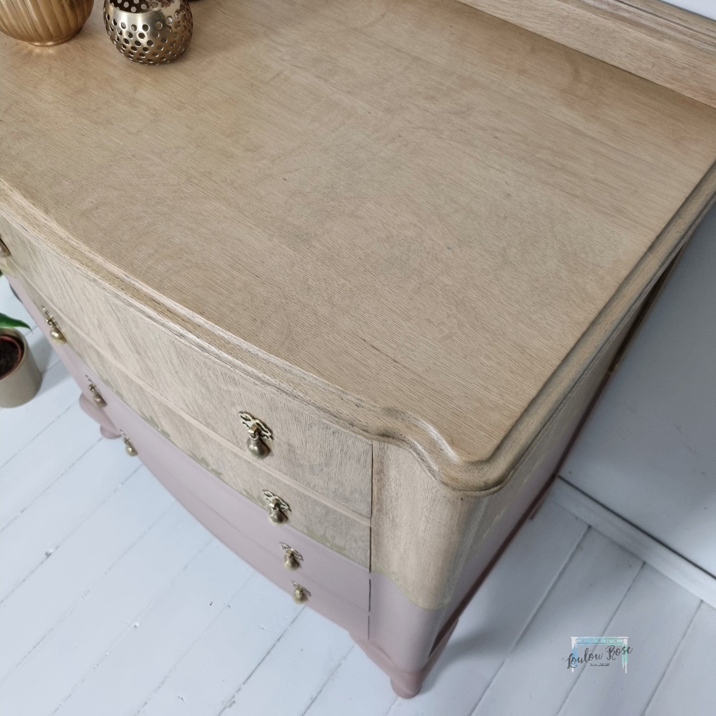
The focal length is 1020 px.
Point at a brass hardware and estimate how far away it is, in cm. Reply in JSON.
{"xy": [256, 435], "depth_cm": 116.9}
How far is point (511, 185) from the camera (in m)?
1.152
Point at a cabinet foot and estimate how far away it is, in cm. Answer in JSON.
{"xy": [400, 676], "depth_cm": 161.4}
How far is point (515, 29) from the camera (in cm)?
129.7
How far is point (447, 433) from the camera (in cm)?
101.0
